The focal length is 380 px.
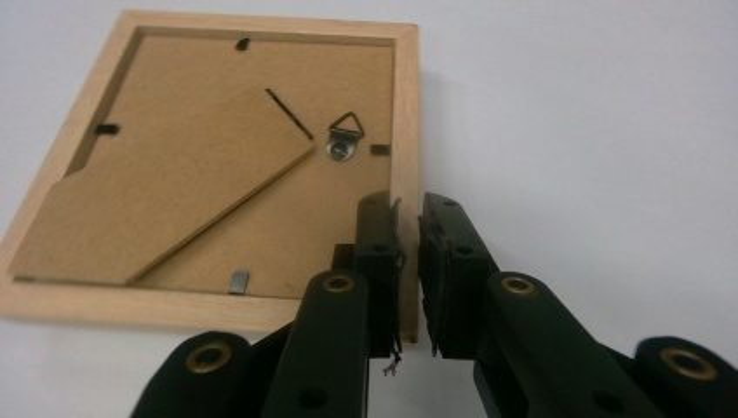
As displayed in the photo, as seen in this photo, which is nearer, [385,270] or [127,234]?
[385,270]

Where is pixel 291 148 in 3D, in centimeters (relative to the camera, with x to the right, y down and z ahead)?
(-2.4, -1.8, 11.6)

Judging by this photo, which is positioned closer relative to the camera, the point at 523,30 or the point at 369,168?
the point at 369,168

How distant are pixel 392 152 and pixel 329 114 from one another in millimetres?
30

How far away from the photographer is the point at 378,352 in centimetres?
7.6

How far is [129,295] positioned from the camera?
0.296 feet

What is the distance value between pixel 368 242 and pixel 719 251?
0.478 feet

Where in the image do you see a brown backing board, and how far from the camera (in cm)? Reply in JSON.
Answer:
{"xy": [164, 183], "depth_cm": 10.4}

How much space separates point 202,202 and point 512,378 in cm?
8.5

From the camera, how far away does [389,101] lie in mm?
135

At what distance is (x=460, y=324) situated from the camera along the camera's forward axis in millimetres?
75

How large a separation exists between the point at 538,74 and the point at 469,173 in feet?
0.222

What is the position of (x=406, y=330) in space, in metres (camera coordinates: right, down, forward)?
(0.009, 0.029, 0.089)

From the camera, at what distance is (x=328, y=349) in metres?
0.054

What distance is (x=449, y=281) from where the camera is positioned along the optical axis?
73 mm

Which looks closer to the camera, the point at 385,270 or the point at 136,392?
the point at 385,270

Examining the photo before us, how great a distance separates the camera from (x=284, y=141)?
0.385 feet

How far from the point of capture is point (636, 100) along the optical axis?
17.2 cm

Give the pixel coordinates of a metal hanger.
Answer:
(347, 136)
